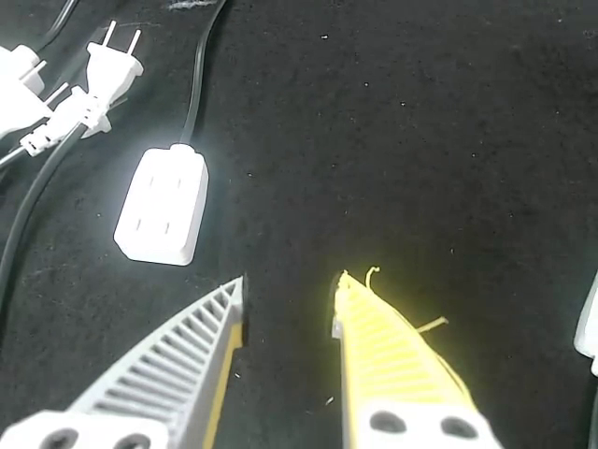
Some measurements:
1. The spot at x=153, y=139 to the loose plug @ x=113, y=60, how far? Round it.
It comes to 4 cm.
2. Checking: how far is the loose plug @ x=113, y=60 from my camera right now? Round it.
About 20 cm.
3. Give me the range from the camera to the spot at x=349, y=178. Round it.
It's about 21 cm away.
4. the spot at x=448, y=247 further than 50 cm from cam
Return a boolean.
False
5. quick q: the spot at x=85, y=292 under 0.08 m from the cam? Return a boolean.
False
